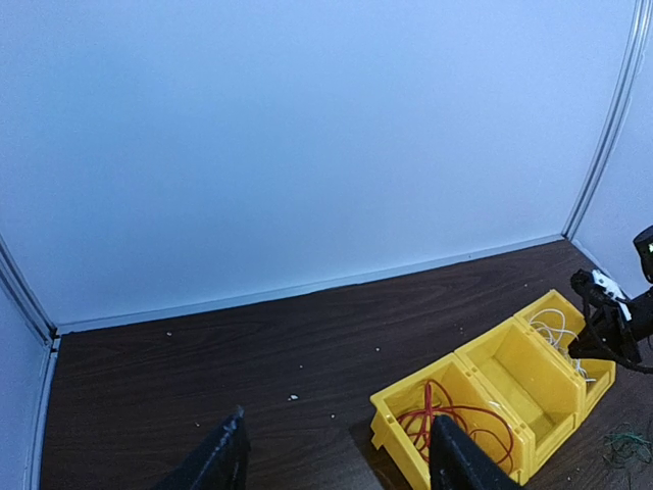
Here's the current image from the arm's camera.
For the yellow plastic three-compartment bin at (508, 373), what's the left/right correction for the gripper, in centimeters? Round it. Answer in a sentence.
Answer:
I need to move sideways to line up with the yellow plastic three-compartment bin at (508, 373), and the move is 25 cm to the right.
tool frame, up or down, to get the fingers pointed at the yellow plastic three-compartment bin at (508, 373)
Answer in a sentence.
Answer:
In the gripper's frame, the vertical direction toward the yellow plastic three-compartment bin at (508, 373) is down.
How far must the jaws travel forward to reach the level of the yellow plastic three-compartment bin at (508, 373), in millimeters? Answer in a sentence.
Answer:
The approach-axis offset between the TCP and the yellow plastic three-compartment bin at (508, 373) is 269 mm.
